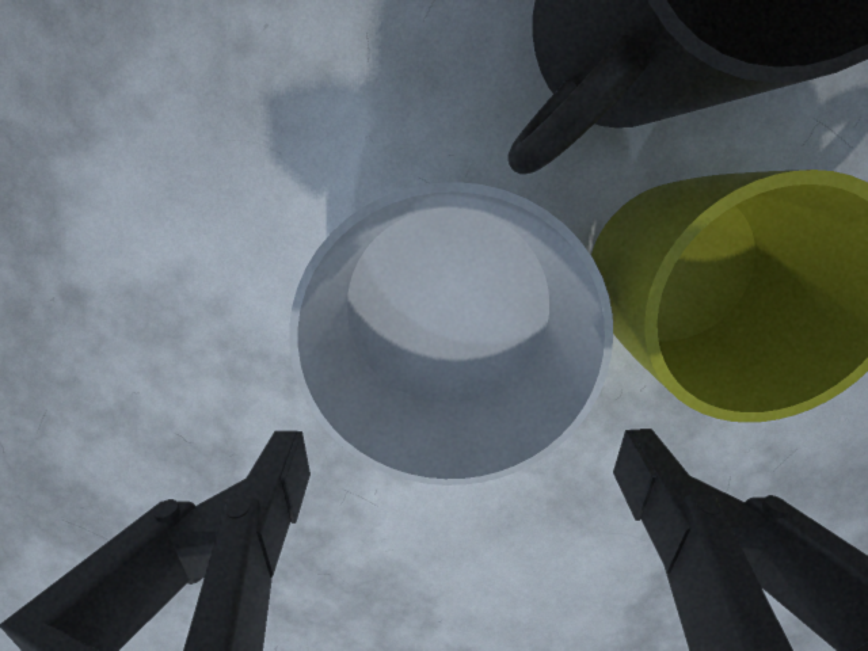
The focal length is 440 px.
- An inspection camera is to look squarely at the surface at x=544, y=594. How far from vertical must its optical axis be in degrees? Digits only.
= 0
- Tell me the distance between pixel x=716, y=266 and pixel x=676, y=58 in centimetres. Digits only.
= 12
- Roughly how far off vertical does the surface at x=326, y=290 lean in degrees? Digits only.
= 9
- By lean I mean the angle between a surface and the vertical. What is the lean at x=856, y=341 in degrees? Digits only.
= 0
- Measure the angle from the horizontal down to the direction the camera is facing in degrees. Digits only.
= 72
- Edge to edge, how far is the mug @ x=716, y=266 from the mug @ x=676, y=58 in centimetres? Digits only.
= 2
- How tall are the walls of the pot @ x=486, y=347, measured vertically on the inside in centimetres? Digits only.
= 5
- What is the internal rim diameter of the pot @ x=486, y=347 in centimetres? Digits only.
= 11
